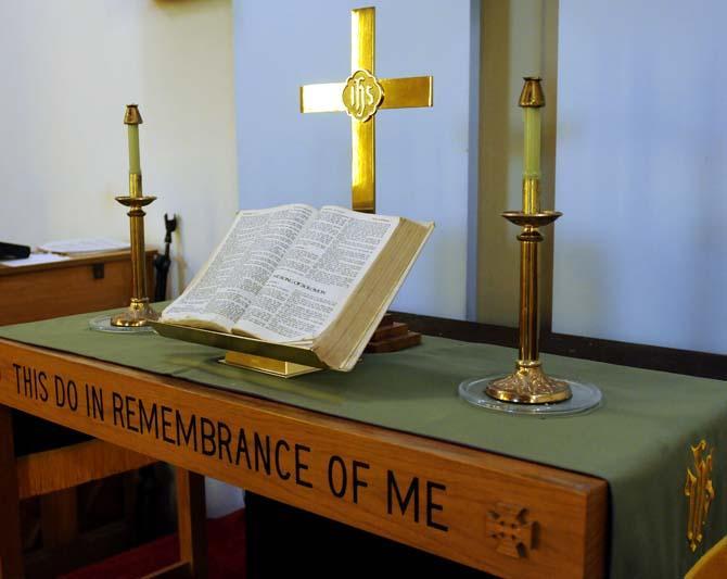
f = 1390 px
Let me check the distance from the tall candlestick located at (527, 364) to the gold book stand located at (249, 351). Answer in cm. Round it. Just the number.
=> 42
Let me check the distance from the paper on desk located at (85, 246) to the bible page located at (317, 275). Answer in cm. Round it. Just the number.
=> 160
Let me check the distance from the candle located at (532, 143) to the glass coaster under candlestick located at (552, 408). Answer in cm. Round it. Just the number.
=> 36
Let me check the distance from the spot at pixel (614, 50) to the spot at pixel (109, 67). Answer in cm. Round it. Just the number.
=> 172
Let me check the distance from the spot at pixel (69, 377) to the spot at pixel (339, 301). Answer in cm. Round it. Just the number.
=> 53
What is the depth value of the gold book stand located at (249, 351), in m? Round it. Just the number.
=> 2.05
